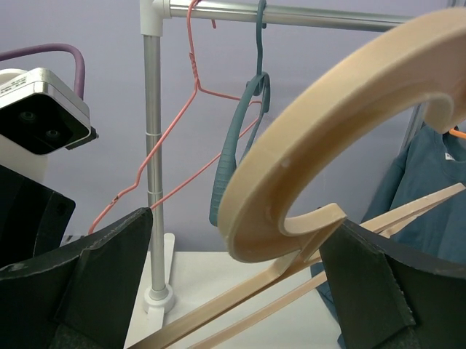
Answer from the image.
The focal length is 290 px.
**Relative to where the hand is now, is the rail seen at (x=291, y=13) left or right? Return JSON.**
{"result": "right"}

**how much further forward from the fingertips to the rail seen at (x=291, y=13)
In millimeters, please. Return JSON.**
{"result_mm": 285}

